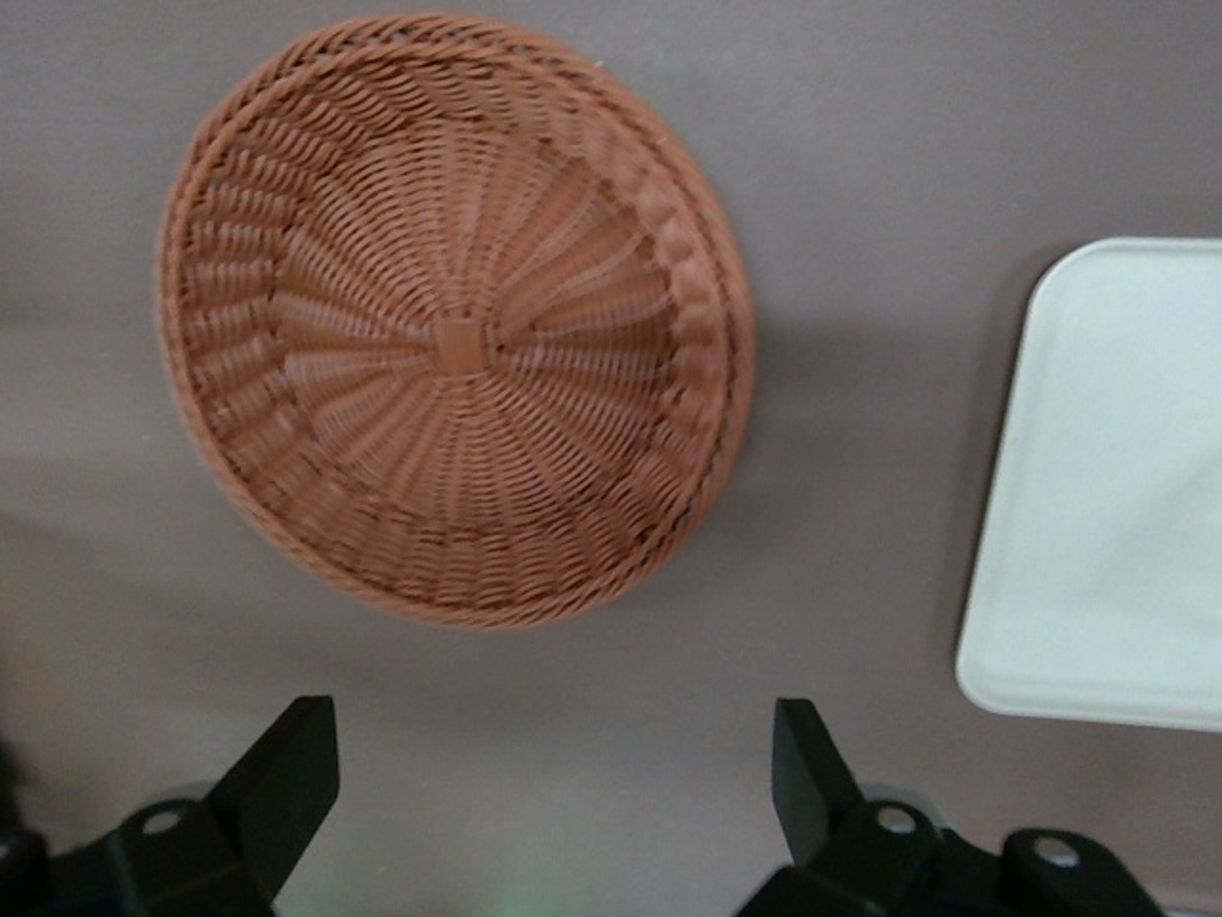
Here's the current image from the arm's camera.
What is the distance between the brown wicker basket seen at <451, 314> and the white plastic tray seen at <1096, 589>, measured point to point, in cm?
Roughly 38.3 centimeters
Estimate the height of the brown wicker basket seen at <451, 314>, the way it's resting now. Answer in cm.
Roughly 6.0 centimeters
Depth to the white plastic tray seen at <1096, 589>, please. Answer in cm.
Roughly 40.9 centimeters
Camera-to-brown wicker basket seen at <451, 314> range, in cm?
Roughly 38.3 centimeters
